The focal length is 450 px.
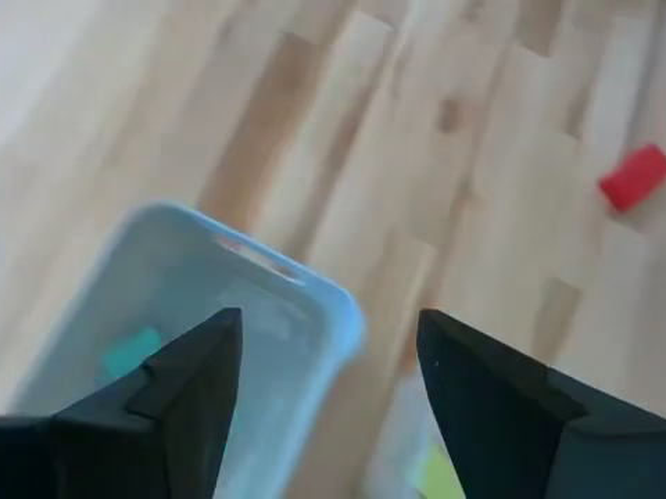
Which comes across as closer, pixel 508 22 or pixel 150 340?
pixel 150 340

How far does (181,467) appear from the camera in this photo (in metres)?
0.062

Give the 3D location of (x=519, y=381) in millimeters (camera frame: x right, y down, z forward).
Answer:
(29, 21, 72)

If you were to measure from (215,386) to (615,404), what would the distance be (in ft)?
0.205

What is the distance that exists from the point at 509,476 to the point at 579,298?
0.327m

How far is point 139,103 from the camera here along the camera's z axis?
0.308 m

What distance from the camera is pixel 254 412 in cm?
28.4

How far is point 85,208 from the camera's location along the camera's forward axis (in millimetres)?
285

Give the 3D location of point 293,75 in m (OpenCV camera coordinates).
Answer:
(-0.031, -0.132, 0.341)

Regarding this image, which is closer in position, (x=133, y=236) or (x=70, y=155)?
(x=133, y=236)

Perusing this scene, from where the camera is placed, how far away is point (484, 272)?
0.345 m

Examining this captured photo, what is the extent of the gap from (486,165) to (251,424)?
0.261m

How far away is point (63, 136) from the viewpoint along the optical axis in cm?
29.1

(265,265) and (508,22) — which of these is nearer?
(265,265)

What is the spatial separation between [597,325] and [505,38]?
0.249m

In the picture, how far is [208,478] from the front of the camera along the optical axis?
0.253 feet

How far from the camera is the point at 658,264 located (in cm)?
38.4
